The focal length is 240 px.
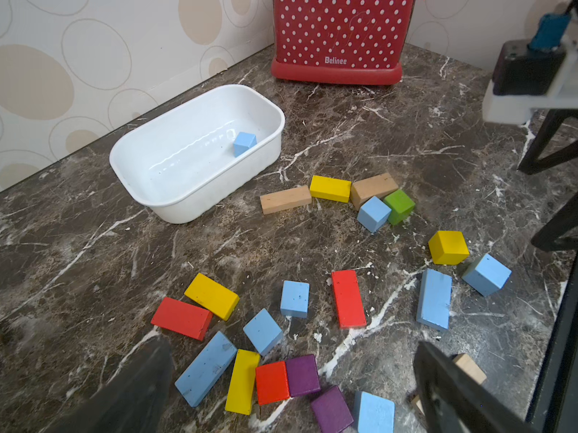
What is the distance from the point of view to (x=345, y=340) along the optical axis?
0.889 ft

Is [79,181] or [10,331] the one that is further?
[79,181]

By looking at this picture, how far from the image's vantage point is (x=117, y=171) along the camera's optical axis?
1.074 feet

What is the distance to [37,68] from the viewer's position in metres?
0.397

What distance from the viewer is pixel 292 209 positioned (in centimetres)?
36.6

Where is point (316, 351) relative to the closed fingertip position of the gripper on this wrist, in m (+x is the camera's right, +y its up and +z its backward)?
(0.028, -0.089, -0.171)

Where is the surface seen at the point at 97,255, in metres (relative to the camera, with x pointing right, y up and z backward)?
(-0.264, -0.051, -0.340)

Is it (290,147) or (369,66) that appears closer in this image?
(290,147)

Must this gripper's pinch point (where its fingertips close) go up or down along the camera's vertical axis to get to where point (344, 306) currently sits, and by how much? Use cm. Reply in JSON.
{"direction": "down", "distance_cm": 4.6}

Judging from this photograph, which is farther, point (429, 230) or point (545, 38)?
point (429, 230)

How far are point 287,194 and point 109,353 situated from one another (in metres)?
0.278

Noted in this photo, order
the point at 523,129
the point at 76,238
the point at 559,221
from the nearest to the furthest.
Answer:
the point at 559,221, the point at 76,238, the point at 523,129

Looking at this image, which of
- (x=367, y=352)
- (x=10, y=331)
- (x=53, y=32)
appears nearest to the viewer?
(x=367, y=352)

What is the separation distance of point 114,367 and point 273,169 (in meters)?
0.315

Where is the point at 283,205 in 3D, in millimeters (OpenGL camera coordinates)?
(-7, 15, -358)

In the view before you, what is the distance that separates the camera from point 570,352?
254mm

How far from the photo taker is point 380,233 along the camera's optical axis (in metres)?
0.339

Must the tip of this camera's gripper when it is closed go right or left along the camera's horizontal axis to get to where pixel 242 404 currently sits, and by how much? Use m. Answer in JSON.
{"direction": "left", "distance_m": 0.047}

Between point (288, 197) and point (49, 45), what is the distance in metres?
0.448

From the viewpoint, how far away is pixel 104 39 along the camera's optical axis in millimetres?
438

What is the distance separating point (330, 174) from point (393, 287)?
0.619ft

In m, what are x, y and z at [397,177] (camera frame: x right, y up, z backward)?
(0.176, 0.059, -0.389)

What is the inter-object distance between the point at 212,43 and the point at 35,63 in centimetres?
32.6

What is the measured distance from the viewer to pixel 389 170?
0.397 m

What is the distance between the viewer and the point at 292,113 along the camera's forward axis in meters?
0.487

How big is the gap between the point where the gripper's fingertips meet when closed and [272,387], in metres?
0.165

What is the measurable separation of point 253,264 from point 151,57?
47.0 cm
